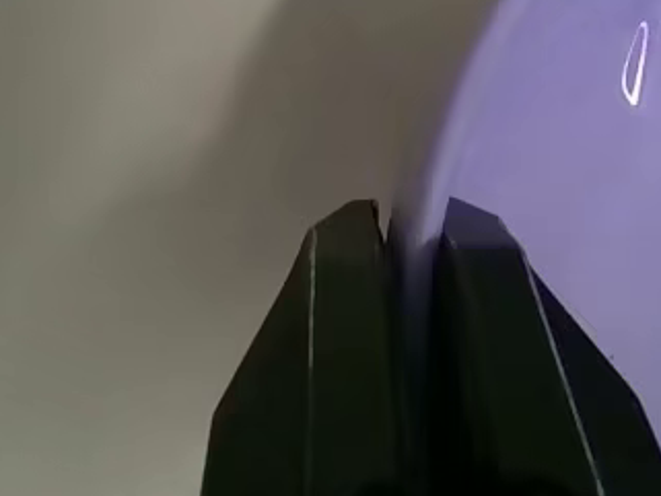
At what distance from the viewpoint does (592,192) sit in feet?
0.393

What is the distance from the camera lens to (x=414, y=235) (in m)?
0.076

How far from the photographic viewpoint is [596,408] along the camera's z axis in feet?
0.219

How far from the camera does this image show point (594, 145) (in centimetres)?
11.8

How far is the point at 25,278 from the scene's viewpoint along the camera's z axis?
0.116 m

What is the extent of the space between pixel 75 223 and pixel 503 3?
0.072 meters

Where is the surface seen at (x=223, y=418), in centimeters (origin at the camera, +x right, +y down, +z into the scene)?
(-0.8, 1.3, 6.6)

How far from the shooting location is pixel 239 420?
6.6 cm

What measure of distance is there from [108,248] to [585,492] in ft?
0.259

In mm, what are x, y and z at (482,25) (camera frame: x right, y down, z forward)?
(14, -21, 74)

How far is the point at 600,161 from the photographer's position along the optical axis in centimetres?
11.9

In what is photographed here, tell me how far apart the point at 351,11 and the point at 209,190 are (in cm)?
3.7

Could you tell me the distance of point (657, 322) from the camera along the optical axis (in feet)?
0.421

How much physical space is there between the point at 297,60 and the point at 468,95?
0.185 feet

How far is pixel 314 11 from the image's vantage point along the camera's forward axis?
0.126 m

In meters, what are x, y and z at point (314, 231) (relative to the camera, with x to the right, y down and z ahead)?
(-0.002, -0.002, 0.078)
